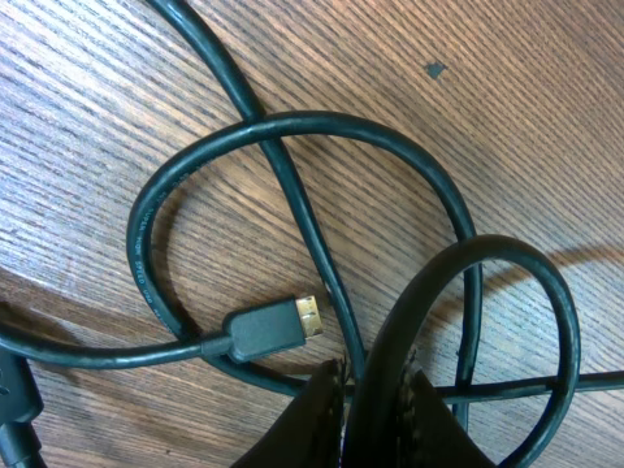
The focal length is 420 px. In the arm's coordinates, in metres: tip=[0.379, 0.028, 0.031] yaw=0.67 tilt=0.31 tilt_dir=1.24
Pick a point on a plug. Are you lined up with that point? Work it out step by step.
Plug: at (268, 329)
Spot straight below the gripper: (371, 384)
Gap right in the picture ≈ -0.022 m
Gap up in the picture ≈ -0.002 m
Picture right, in the arm's axes = (cos(yaw), sin(yaw)) = (cos(0.67), sin(0.67)) = (0.784, 0.621)
Picture up, in the arm's axes = (-sin(yaw), cos(yaw)) = (-0.621, 0.784)
Move = gap right × picture right + gap up × picture up = -0.022 × (0.784, 0.621) + (-0.002) × (-0.621, 0.784) = (-0.016, -0.015) m
Goal = tip + move = (0.379, 0.028) + (-0.016, -0.015) = (0.363, 0.013) m
Distance to move = √((-0.016)² + (-0.015)²) = 0.022 m
Lined up (within 0.02 m)? 0.022 ≥ 0.02, so no
